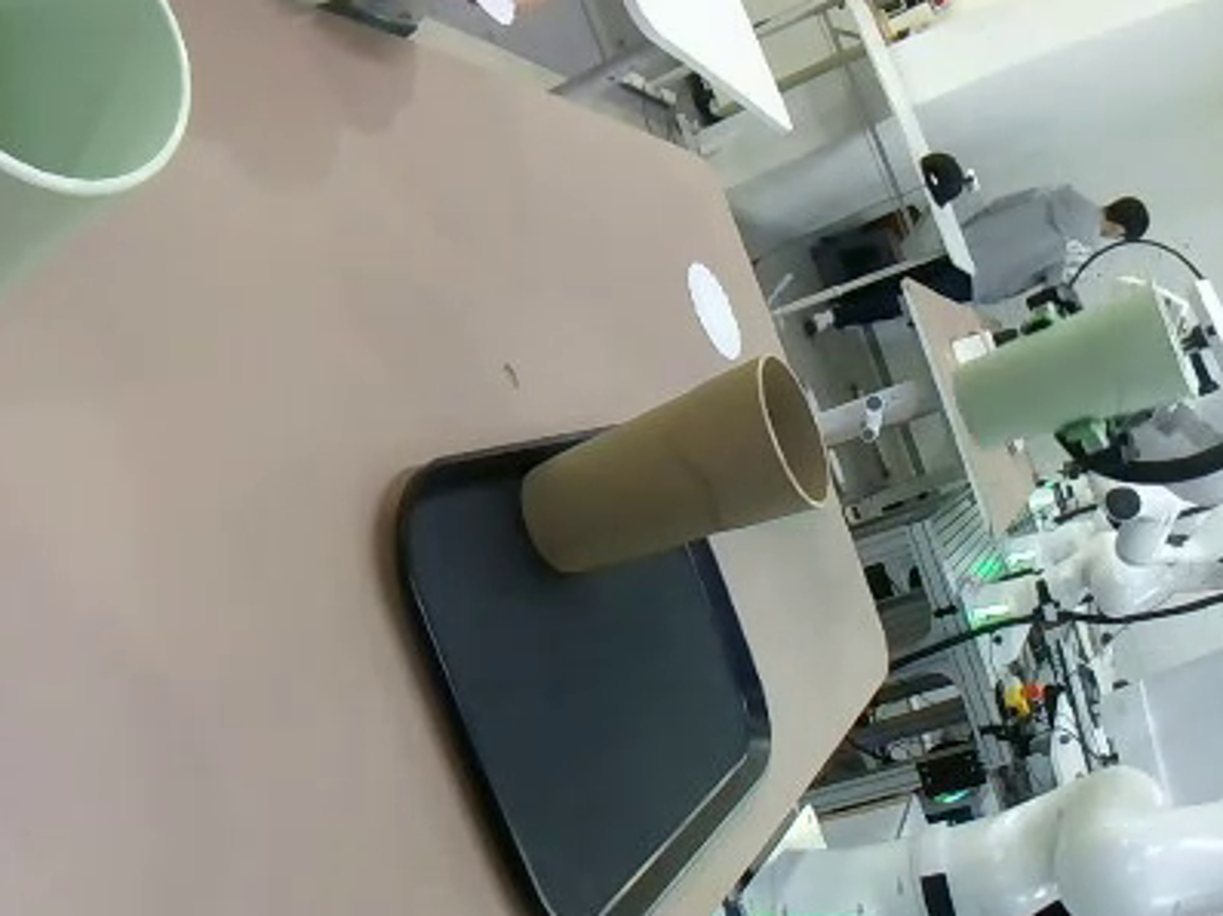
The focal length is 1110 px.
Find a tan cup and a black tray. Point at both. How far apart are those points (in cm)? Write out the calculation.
Tan cup: pixel (729, 456), depth: about 55.0 cm
Black tray: pixel (606, 696), depth: about 64.3 cm
Difference in the image plane: about 14.6 cm
Depth difference = 64.3 - 55.0 = 9.3 cm
Total distance = sqrt(difference in the image plane^2 + depth difference^2) = sqrt(14.6^2 + 9.3^2) = 17.3 cm
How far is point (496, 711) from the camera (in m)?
0.540
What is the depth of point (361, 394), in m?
0.511
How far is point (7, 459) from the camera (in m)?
0.316
